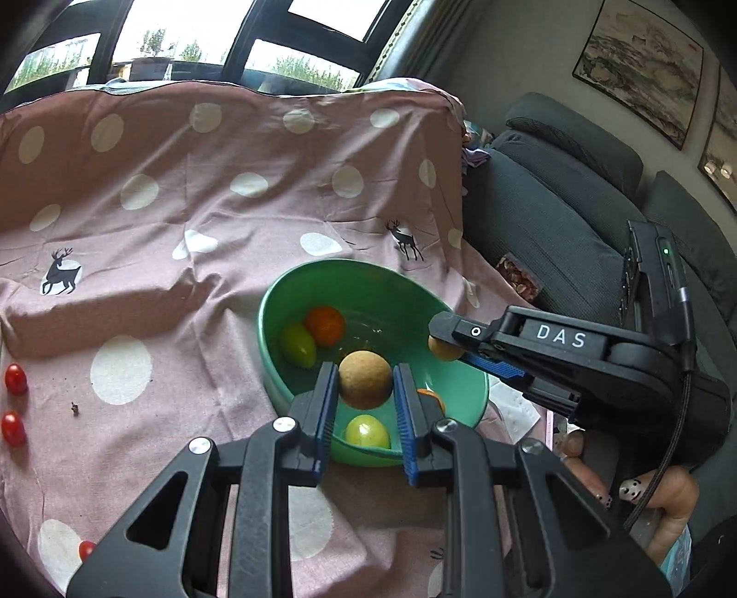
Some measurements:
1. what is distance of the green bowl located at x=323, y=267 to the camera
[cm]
27.1 cm
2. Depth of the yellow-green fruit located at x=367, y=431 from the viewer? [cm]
19.9 cm
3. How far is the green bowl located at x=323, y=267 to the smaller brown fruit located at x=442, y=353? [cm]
14.9 cm
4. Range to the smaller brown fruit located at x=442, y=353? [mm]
172 mm
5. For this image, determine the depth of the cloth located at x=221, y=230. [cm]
34.8 cm
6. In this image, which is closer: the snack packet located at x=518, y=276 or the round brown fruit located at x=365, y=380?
the round brown fruit
